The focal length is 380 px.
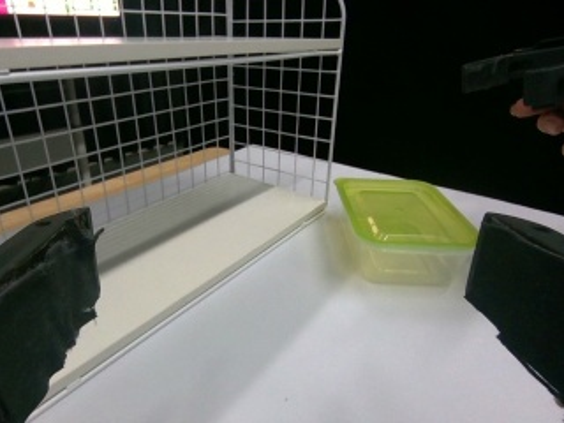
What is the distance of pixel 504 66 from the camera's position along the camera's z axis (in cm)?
30.8

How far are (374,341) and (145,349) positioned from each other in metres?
0.169

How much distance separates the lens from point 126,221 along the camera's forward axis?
0.408 m

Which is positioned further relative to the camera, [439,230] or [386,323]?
[439,230]

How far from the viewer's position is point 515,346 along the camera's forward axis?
3.28 inches

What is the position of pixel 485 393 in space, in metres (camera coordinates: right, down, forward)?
(0.130, 0.118, 0.258)

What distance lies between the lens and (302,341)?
0.945 feet

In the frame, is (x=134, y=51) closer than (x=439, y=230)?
Yes

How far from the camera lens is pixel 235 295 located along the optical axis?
1.082ft

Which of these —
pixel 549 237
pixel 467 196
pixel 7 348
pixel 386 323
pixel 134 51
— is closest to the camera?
pixel 7 348

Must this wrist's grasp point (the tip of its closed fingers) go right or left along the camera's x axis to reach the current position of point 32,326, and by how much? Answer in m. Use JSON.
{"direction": "left", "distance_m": 0.043}

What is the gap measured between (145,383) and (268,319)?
0.104 metres

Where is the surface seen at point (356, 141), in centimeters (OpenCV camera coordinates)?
(15.5, -14.7, 82.5)

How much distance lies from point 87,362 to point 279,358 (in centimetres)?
12.9

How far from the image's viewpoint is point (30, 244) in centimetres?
6.8

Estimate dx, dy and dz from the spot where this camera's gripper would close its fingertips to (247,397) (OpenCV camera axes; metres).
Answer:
(-0.021, 0.110, 0.127)

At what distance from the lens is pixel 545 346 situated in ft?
0.253

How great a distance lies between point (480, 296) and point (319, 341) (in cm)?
21.3

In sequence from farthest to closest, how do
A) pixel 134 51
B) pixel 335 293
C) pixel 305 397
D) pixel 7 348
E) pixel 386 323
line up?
pixel 335 293 > pixel 386 323 > pixel 305 397 > pixel 134 51 > pixel 7 348

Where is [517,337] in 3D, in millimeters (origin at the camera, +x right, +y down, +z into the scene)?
(48, 26, 83)

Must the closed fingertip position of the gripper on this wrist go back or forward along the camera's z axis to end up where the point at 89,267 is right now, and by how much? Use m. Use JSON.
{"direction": "back", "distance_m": 0.030}

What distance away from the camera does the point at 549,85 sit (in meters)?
0.305

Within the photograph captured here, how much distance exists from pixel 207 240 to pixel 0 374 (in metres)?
0.328

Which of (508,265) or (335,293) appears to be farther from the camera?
(335,293)

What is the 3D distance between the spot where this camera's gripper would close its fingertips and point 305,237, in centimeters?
31.8

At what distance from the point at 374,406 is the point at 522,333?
0.619ft

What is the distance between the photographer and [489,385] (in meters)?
0.265
